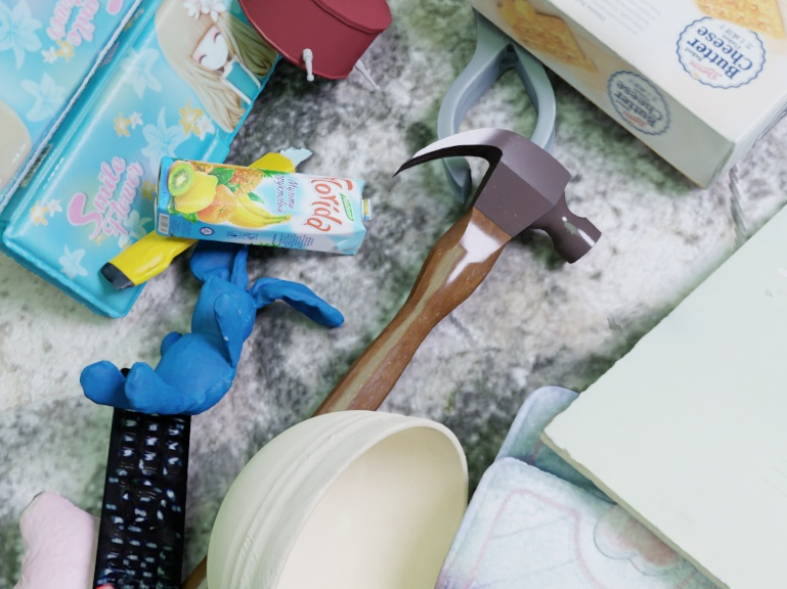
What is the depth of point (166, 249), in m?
0.581
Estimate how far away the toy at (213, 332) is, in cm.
53.6
